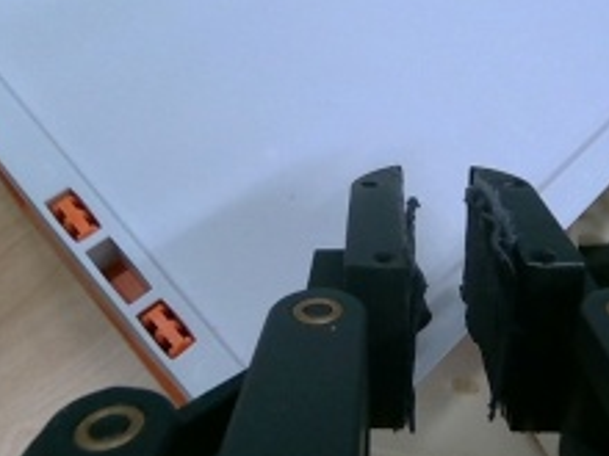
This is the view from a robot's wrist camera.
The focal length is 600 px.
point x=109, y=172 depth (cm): 13
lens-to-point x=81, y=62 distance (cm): 14
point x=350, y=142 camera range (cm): 14
